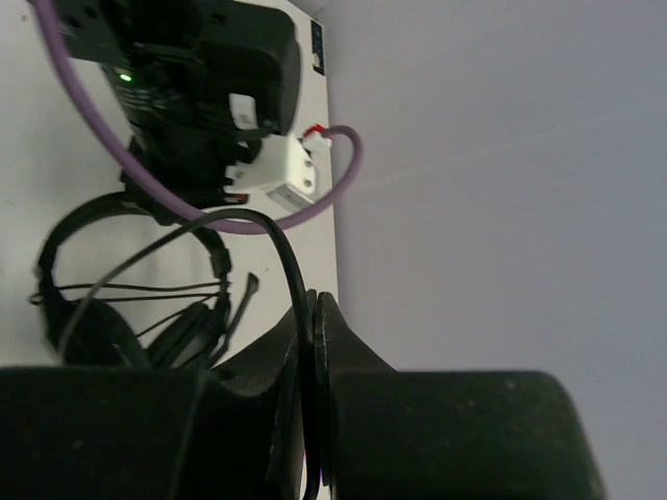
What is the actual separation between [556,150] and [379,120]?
30.5cm

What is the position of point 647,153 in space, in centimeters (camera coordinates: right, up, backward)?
(37.7, 12.3, -48.4)

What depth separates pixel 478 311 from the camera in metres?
0.601

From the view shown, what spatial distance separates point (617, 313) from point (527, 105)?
303 millimetres

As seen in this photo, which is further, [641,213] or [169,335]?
[641,213]

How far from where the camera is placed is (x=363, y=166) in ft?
2.480

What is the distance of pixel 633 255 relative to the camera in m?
0.486

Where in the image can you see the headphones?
(98,331)

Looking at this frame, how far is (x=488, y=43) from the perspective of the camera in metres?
0.613

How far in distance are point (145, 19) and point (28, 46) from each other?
320 millimetres

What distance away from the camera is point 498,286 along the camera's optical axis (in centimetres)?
58.5

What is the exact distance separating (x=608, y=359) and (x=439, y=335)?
22.3 cm

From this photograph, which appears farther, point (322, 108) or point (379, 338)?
point (322, 108)

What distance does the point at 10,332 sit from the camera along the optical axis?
1.254 ft

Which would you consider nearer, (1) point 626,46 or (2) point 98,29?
(2) point 98,29

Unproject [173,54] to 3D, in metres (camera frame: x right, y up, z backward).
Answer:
(-0.089, 0.111, -0.224)

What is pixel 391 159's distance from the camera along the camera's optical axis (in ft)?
2.353

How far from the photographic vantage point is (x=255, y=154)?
1.029 feet

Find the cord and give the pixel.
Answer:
(283,248)
